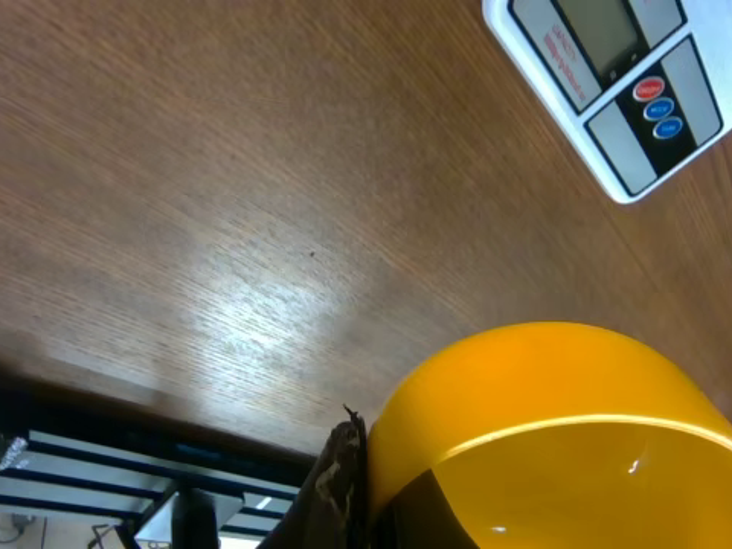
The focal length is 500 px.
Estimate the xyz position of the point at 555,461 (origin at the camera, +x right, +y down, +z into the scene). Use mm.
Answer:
(40, 39, 101)

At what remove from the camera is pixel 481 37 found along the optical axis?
0.203 m

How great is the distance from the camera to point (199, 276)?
0.227m

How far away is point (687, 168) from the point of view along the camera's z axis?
28.9 centimetres

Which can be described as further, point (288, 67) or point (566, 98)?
point (566, 98)

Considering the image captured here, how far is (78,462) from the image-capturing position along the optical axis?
24.5 centimetres

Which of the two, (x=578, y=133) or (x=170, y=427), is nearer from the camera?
(x=578, y=133)

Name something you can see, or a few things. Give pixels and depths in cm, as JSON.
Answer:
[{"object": "scale", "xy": [627, 84], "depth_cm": 21.8}, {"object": "grey display", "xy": [612, 31], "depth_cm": 19.9}]

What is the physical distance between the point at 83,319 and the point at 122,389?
0.049 meters

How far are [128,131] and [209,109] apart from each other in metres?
0.030

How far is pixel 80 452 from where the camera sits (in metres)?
0.241

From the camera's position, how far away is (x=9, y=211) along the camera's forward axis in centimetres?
18.6

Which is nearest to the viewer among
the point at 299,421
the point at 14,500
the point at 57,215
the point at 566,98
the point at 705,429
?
the point at 705,429

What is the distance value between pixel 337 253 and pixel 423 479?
0.591 feet

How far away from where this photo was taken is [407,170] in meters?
0.229

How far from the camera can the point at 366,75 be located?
198 millimetres

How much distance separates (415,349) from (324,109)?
0.532 ft

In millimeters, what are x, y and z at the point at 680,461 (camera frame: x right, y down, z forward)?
(61, 36, 93)
